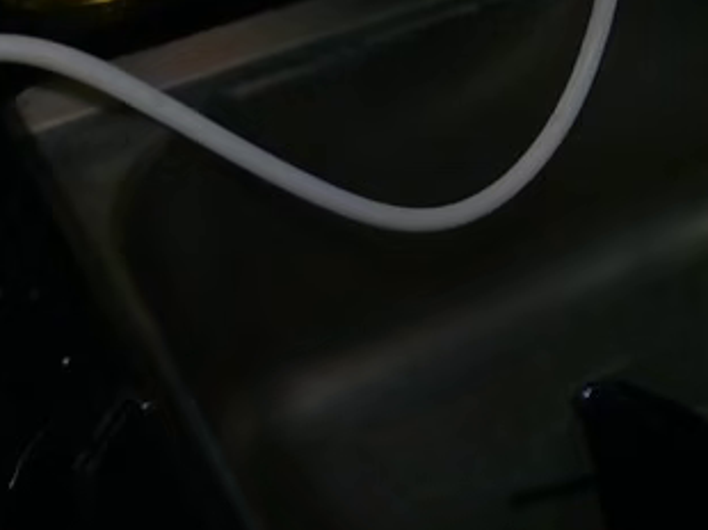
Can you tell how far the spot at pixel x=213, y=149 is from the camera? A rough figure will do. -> 36 cm.
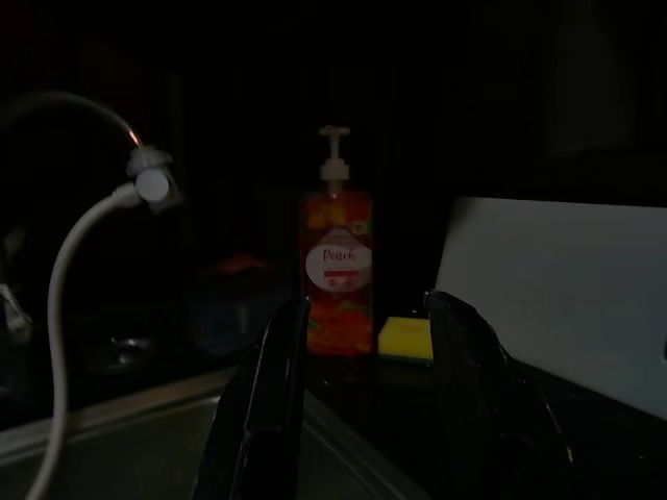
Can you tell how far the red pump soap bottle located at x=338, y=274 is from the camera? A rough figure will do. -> 47 cm.
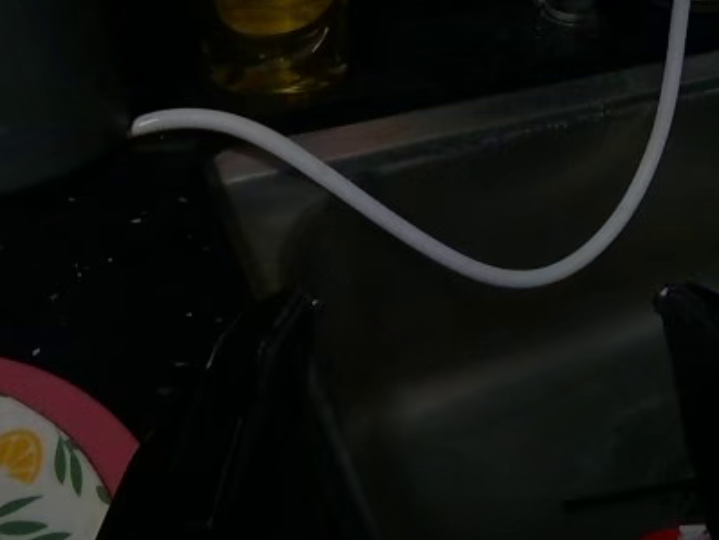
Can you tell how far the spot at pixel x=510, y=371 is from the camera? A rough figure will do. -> 50 cm.
